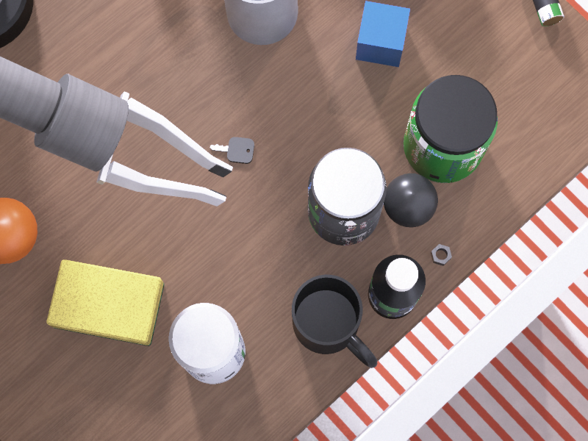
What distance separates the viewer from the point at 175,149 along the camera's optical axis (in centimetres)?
119.9

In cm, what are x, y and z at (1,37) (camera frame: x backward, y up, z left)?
(-120.4, 20.0, 31.9)

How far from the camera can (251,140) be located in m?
1.196

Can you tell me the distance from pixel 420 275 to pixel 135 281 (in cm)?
29.3

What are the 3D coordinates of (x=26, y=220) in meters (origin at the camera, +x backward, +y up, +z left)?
(-1.129, 0.000, 0.274)

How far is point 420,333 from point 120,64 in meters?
1.033

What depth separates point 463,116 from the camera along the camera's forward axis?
1087mm

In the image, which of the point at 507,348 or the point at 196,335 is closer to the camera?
the point at 196,335

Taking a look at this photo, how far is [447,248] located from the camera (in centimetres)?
116.0

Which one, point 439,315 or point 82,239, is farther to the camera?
point 439,315

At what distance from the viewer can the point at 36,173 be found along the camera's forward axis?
1194mm

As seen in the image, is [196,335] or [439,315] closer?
[196,335]

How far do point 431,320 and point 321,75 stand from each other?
3.157ft

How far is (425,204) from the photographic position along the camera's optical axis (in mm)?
1129

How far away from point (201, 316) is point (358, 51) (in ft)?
1.165

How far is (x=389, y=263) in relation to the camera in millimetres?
1067

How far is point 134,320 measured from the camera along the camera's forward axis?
112.7 centimetres
